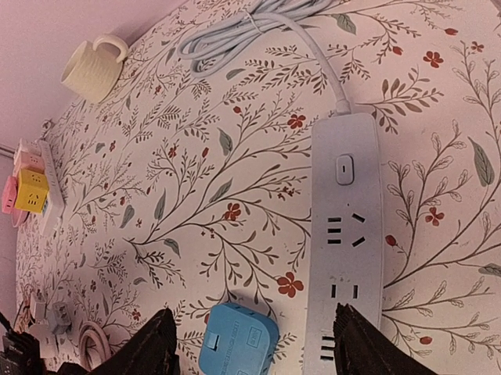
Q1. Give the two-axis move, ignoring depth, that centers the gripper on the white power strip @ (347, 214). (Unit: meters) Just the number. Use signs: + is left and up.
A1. [-0.054, 0.010]

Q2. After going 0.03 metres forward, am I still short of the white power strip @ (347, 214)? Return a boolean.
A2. True

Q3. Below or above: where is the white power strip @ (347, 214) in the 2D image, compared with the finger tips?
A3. Above

